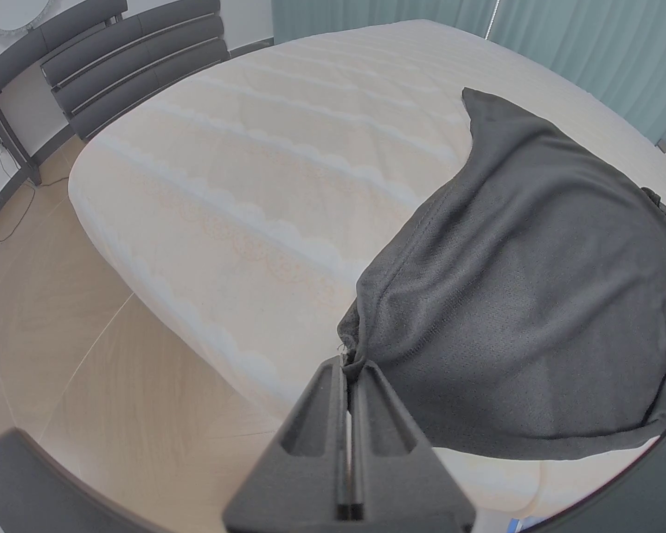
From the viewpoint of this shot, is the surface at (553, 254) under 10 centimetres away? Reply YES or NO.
NO.
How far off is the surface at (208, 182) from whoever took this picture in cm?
17.1 centimetres.
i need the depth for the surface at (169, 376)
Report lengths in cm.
48.1 centimetres.
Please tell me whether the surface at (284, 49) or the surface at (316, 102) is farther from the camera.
The surface at (284, 49).
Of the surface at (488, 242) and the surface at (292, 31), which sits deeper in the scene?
The surface at (292, 31).
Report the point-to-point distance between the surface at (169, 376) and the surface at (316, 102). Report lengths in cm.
62.5 centimetres.
